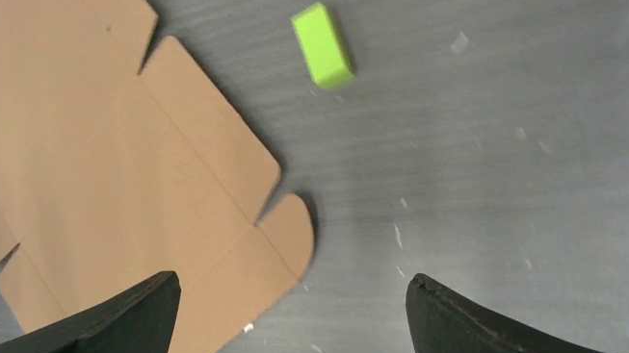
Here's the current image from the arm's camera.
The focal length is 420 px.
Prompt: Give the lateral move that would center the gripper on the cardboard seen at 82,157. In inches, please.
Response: left 8.5in

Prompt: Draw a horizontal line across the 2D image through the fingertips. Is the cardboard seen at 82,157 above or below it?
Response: above

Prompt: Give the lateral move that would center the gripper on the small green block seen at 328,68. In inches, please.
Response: right 1.0in

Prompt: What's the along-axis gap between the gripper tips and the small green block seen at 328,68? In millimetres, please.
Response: 188mm

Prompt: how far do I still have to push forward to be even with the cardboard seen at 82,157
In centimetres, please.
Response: 24.8cm

